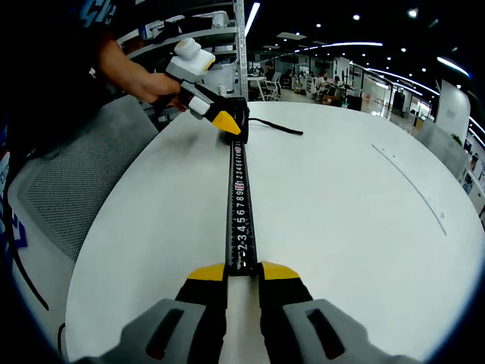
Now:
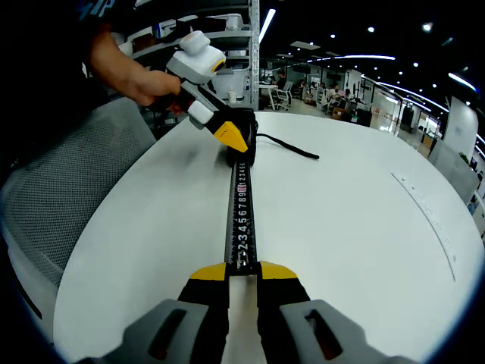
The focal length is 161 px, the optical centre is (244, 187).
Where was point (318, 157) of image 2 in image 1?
[303, 134]
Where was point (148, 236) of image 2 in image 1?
[164, 201]
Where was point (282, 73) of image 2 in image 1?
[270, 65]
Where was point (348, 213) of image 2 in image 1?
[331, 173]
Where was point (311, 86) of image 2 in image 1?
[299, 75]
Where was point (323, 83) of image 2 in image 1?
[311, 72]
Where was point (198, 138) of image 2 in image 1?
[198, 124]
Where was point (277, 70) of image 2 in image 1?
[265, 62]
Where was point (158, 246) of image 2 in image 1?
[173, 206]
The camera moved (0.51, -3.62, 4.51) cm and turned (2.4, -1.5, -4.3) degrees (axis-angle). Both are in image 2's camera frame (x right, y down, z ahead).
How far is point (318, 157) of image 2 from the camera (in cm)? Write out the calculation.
Match in image 1: (303, 134)
Lens distortion: too large to triangulate
Depth: about 28.3 cm
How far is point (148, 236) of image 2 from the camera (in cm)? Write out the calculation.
Match in image 1: (164, 201)
Lens distortion: too large to triangulate
Depth: about 15.2 cm
